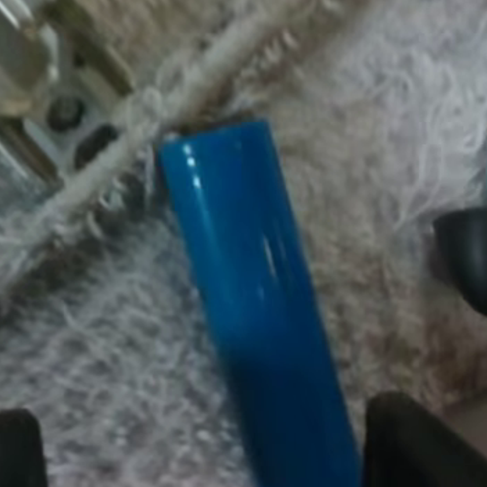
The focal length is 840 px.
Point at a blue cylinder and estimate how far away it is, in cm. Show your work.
Pixel: (228, 192)
Endpoints: (216, 344), (317, 316)
Apparent size = √((317 − 216)² + (344 − 316)²) = 105 px
Actual size ≈ 1.6 cm
Depth = focal length × actual size ÷ apparent size = 840 × 1.6 ÷ 105 = 12.8 cm
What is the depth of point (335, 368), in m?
0.130
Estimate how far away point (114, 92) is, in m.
0.131
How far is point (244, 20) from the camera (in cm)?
13.2
